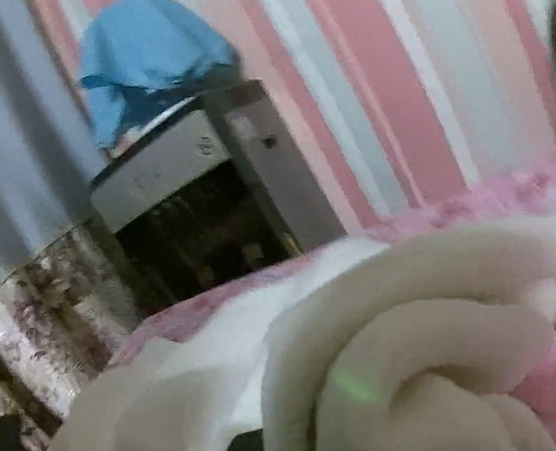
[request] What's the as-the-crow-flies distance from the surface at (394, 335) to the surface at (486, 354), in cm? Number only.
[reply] 1.9
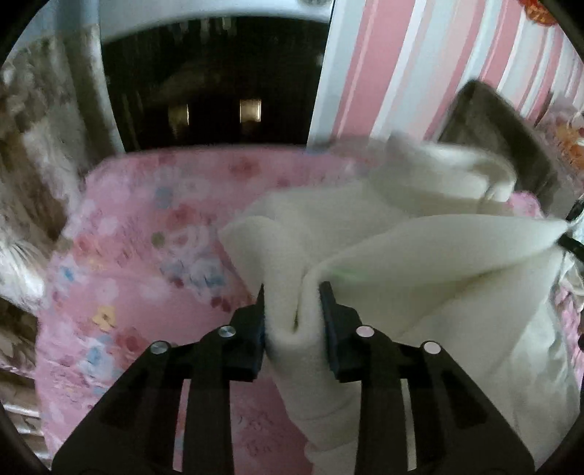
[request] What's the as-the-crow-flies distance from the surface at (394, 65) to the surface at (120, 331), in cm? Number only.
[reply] 83.9
